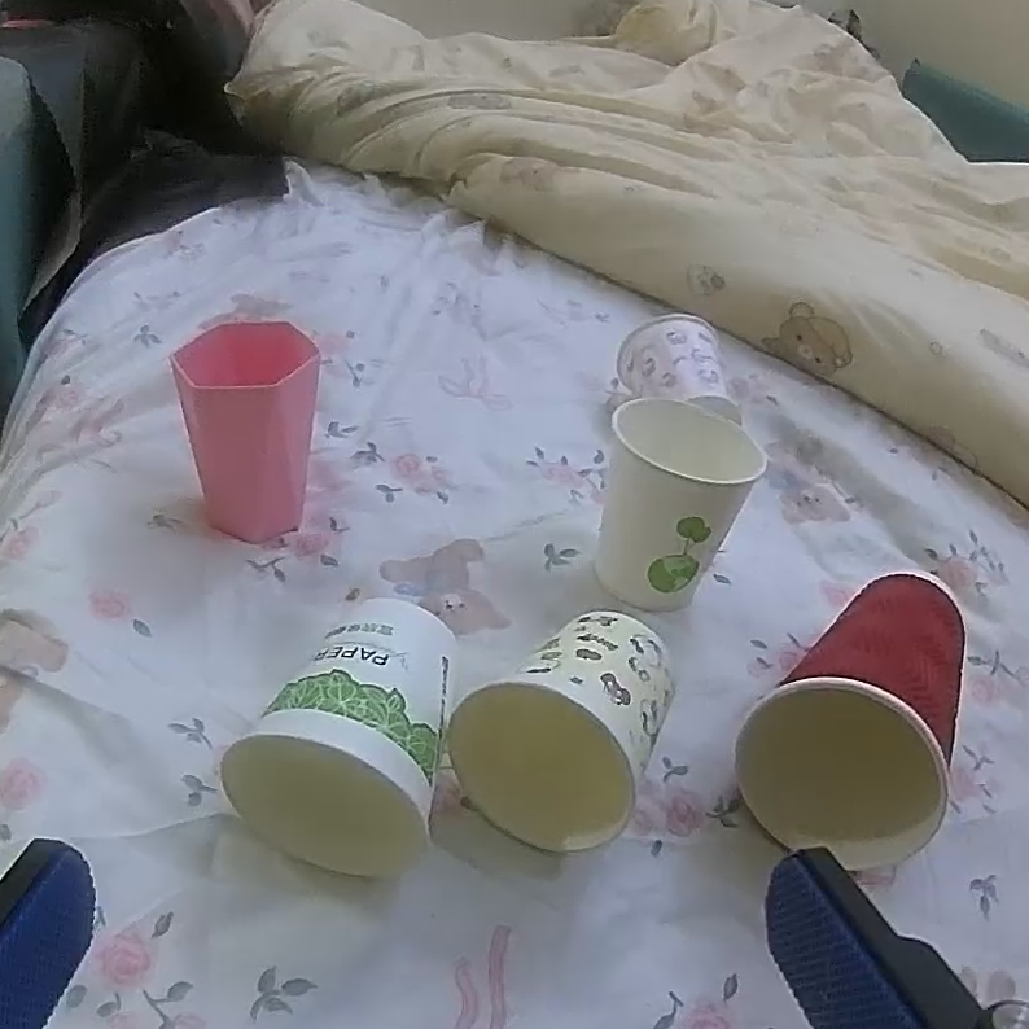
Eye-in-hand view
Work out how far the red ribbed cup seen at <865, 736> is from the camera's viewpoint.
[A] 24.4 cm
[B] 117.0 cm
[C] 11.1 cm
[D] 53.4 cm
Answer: A
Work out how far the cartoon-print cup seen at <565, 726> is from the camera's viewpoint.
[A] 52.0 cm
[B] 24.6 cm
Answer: B
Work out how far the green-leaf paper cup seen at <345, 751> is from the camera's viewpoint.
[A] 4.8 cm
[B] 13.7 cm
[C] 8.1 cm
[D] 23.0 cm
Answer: D
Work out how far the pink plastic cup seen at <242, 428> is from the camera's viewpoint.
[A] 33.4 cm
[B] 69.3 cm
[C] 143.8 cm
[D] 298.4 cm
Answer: A
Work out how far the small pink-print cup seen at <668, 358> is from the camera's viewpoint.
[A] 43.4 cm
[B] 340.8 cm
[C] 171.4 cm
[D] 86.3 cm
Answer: A
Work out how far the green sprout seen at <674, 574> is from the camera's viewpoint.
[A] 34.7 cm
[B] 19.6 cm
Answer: A
